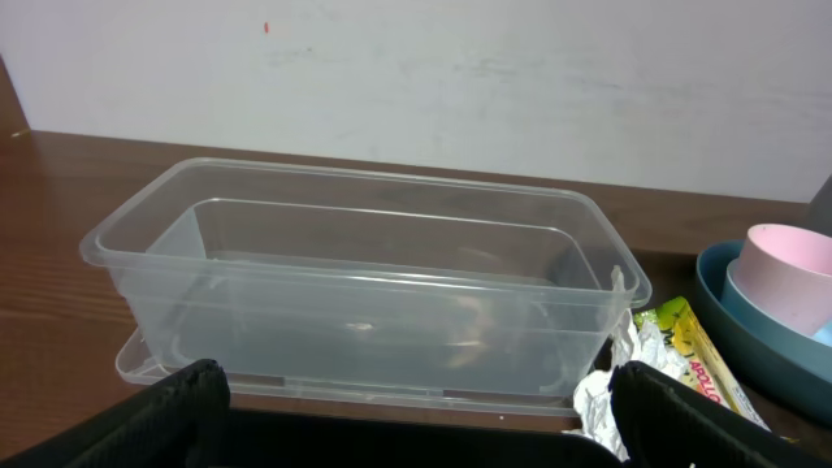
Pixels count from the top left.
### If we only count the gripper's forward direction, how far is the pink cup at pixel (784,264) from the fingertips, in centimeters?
18.7 centimeters.

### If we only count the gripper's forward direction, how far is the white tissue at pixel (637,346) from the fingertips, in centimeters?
14.3 centimeters.

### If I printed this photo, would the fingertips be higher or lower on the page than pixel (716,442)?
Higher.

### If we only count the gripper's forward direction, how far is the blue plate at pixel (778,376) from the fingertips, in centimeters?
14.5 centimeters.

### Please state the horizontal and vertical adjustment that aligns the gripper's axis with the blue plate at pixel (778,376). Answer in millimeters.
247 millimeters to the right; 141 millimeters down.

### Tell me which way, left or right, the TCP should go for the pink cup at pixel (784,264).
Right.

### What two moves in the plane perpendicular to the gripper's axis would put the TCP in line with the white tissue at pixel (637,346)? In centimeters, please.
14.3 centimeters to the right; 11.3 centimeters down.

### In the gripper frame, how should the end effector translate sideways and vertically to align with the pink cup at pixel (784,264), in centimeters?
26.0 centimeters to the right; 7.7 centimeters down.

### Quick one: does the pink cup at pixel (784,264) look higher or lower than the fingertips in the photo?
Higher.

